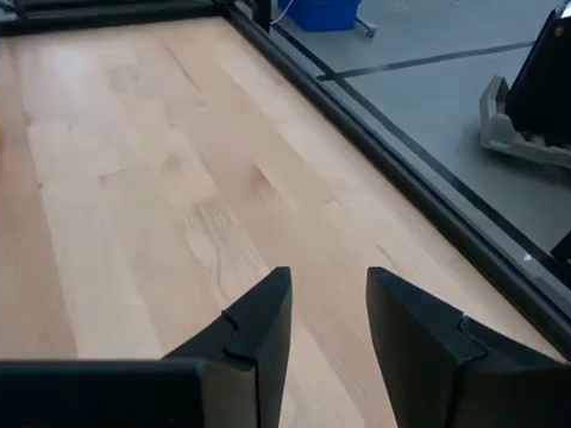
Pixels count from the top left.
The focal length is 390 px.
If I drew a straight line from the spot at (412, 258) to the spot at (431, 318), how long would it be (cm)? roughly 26.5 centimetres
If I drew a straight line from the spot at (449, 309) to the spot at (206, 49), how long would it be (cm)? roughly 54.4 centimetres
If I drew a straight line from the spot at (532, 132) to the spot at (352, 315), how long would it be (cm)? roughly 193.8 centimetres
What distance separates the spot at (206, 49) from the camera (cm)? roughly 53.8 centimetres
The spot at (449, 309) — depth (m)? roughly 0.077 metres
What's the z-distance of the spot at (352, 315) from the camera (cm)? roughly 28.2 centimetres
